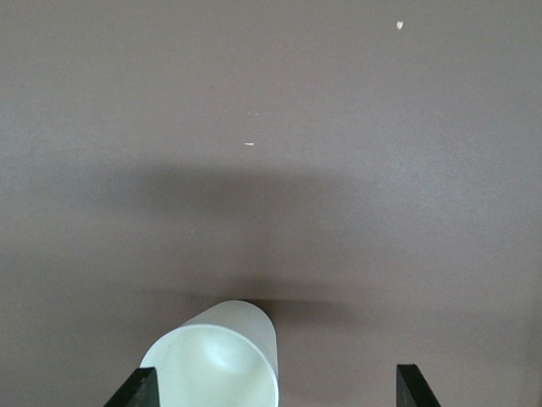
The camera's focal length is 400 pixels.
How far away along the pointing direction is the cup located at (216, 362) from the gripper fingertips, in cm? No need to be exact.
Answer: 11 centimeters
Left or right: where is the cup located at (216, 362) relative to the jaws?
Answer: Left
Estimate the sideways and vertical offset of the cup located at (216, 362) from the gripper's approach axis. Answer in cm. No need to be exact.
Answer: Left: 5 centimeters; down: 5 centimeters
